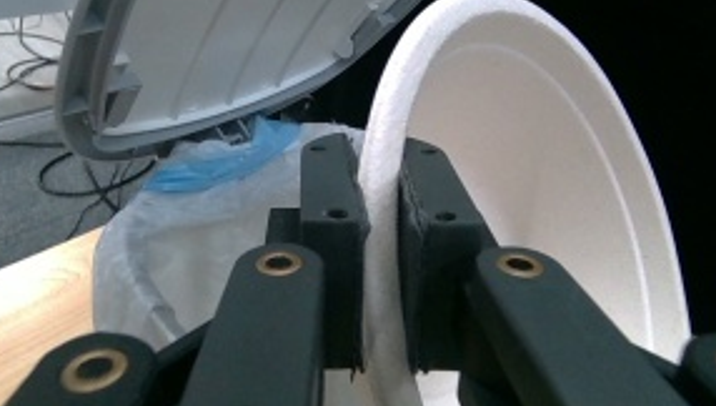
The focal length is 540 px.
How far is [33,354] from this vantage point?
418 mm

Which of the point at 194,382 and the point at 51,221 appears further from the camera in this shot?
the point at 51,221

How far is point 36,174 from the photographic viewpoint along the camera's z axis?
1.49 metres

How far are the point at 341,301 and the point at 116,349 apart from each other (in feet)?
0.12

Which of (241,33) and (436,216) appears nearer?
(436,216)

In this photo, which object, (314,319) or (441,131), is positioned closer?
(314,319)

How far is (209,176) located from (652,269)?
0.610 feet

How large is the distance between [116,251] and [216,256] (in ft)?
0.17

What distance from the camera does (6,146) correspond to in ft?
5.08

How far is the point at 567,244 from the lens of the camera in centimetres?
20.9

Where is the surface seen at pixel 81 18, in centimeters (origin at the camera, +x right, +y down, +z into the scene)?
(-7.3, -4.9, 13.7)

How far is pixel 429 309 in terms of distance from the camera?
86 millimetres

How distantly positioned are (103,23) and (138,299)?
3.80 inches

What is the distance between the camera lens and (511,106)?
197mm

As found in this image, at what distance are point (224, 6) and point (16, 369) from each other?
363 mm

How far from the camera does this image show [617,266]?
203 millimetres

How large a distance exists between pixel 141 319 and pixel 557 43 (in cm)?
17.3

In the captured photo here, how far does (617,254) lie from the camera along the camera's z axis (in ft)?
0.67

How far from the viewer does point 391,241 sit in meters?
0.10

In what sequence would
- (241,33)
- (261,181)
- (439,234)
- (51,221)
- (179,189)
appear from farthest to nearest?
(51,221) → (261,181) → (179,189) → (241,33) → (439,234)

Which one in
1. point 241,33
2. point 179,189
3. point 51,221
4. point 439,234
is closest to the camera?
point 439,234

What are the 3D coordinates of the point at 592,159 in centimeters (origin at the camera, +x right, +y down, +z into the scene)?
(8.7, -1.7, 20.6)

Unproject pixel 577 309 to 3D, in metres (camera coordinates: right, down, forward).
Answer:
(0.027, 0.013, 0.068)
